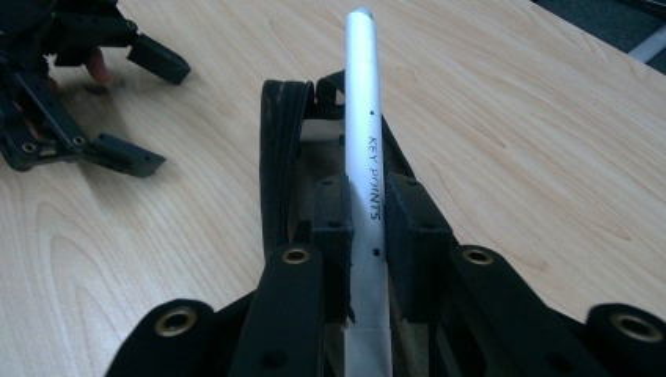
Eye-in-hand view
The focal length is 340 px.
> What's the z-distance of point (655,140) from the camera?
Approx. 0.271 m
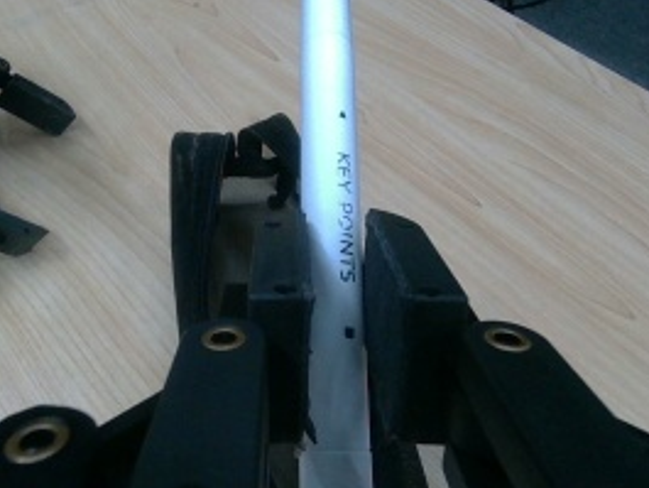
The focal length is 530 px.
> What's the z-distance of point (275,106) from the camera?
Approx. 0.356 m
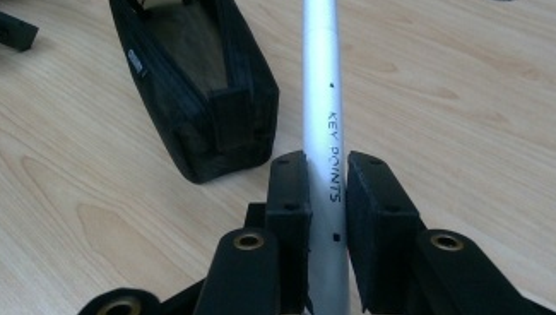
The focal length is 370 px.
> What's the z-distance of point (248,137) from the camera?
Approx. 0.187 m
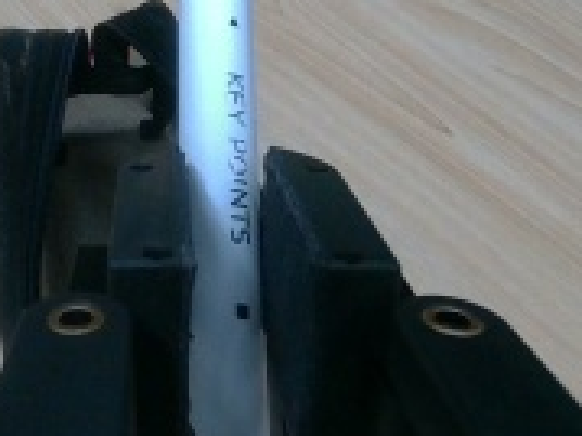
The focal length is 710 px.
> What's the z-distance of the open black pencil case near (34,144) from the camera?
Approx. 0.182 m
